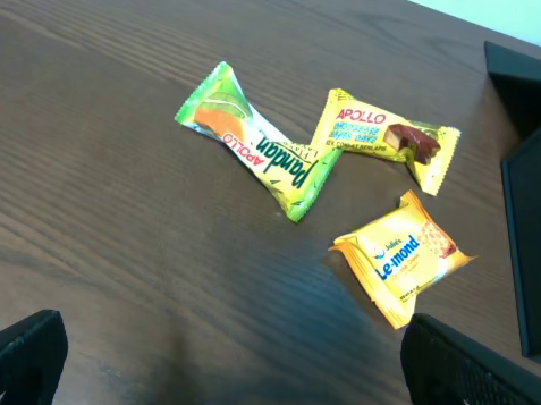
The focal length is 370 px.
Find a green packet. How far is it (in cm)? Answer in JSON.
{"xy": [290, 166], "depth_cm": 24.0}
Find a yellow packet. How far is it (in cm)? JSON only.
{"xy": [402, 253], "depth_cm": 21.8}
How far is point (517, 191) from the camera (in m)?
0.291
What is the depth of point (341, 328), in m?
0.212
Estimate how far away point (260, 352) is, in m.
0.197
